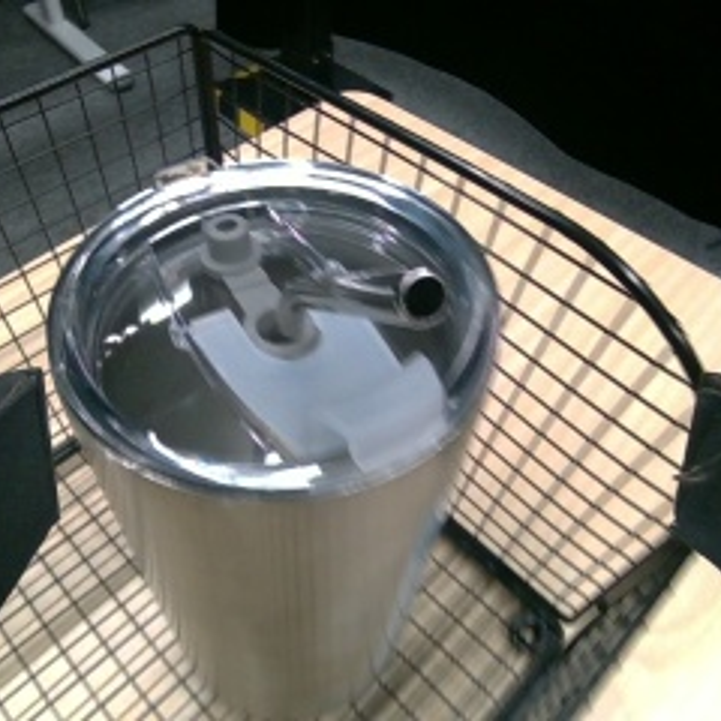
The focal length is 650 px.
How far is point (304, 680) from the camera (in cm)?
17.7
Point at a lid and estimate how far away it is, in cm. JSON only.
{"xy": [271, 307], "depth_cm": 12.6}
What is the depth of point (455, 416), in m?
0.109
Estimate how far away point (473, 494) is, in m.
0.289
